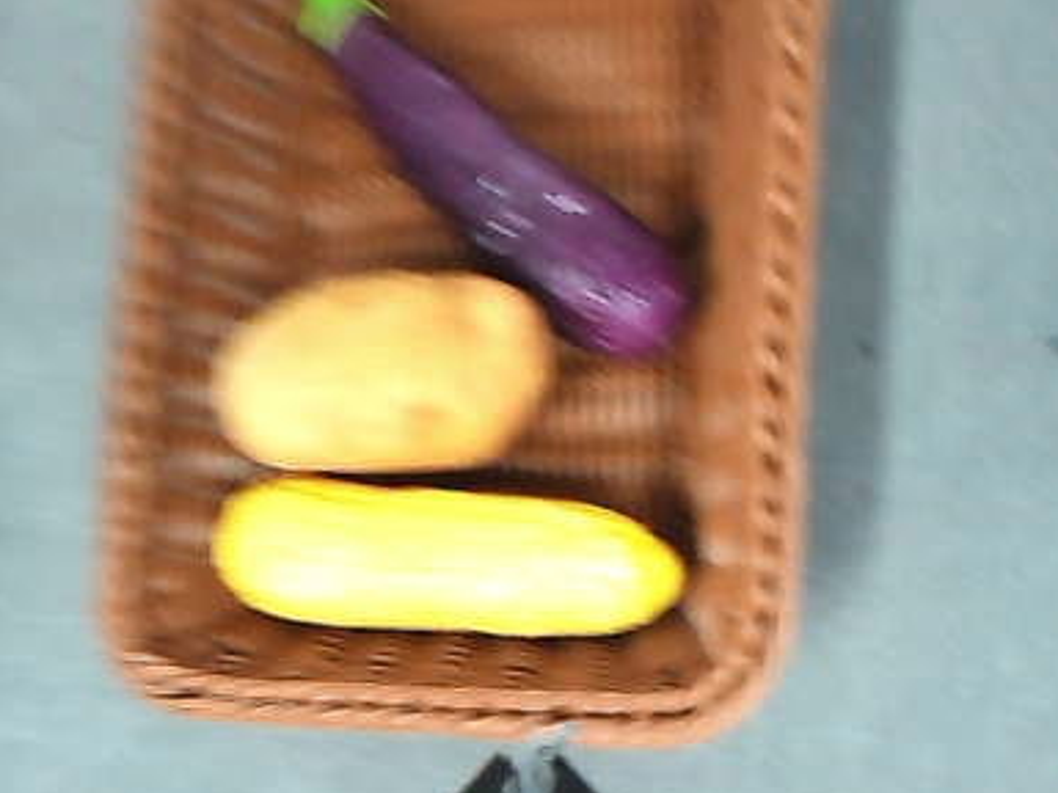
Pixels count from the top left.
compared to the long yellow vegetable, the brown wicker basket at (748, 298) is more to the right in this shot.
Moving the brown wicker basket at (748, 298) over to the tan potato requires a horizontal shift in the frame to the left.
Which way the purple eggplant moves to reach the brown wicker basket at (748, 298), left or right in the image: right.
